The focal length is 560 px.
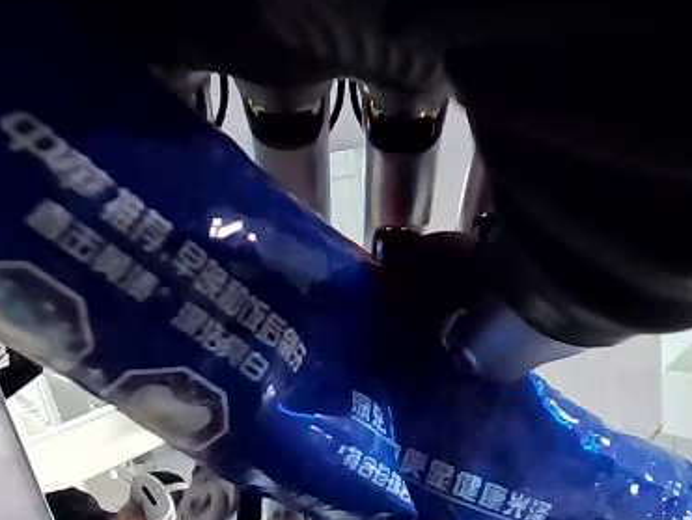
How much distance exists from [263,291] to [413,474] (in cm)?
4.1

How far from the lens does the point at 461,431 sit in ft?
0.314

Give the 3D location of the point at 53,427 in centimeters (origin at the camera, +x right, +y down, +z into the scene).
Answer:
(-26.2, 15.2, 50.7)

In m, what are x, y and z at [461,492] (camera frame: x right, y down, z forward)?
(0.022, 0.044, 0.100)

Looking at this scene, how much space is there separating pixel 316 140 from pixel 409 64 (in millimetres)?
49

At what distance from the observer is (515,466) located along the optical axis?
0.104 m

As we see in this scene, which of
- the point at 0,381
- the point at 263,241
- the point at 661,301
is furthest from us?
the point at 0,381

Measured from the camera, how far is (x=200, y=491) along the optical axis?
0.104 m

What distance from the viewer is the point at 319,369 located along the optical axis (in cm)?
8.8

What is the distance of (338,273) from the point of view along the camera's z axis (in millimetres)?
93

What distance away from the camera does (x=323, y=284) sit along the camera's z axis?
9.1 cm

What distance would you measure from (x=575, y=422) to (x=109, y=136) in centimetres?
9.9

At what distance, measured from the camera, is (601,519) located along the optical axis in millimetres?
113

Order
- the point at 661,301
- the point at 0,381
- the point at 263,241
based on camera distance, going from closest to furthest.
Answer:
the point at 661,301 → the point at 263,241 → the point at 0,381

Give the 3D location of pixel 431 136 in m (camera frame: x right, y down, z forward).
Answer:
(0.019, -0.026, 0.125)

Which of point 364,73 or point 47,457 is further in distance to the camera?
point 47,457

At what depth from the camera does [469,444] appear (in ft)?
0.318

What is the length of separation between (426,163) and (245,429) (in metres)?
0.078

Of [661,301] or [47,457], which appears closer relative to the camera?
[661,301]

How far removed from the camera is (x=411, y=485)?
0.096 m

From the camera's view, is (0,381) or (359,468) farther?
(0,381)

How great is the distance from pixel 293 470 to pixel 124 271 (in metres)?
0.041
